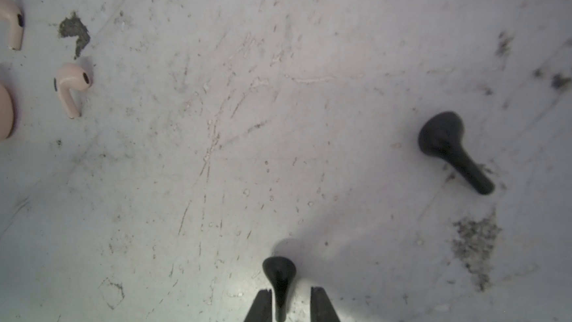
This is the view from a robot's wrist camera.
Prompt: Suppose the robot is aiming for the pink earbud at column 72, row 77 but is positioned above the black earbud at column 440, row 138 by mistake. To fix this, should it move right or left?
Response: left

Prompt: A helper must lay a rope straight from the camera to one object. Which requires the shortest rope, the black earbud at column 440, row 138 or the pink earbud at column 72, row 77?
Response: the black earbud

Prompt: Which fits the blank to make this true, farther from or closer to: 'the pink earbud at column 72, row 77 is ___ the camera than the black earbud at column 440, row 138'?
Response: farther from

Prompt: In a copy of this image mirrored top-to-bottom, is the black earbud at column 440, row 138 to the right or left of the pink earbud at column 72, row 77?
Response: right

